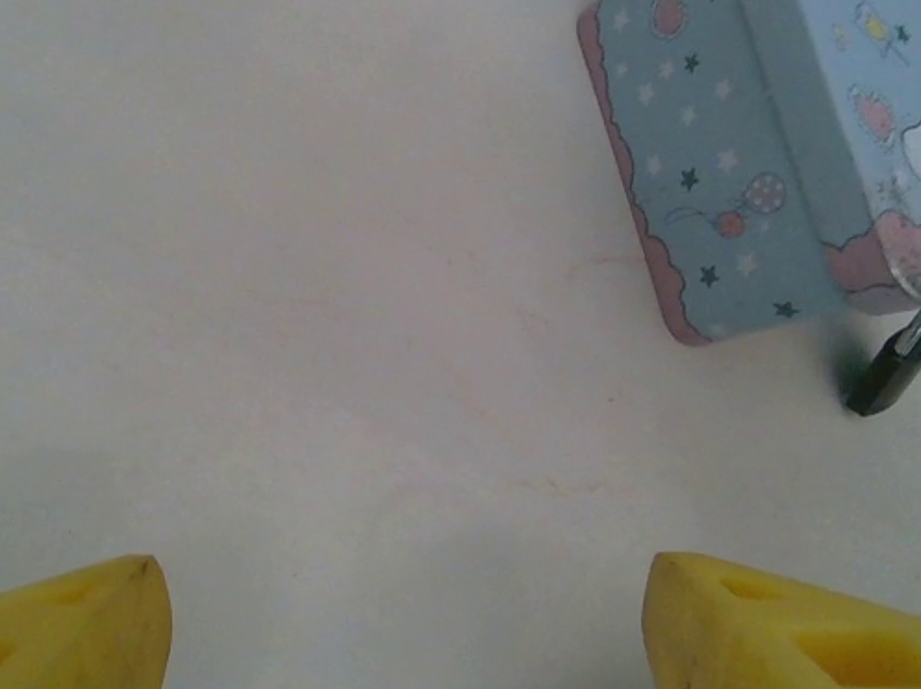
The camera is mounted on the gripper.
### To centre the blue tin near (766, 100), which direction would be productive to pan, right or left?
right

### Is the claim 'the blue tin near (766, 100) is not on the left side of the photo' correct?
yes

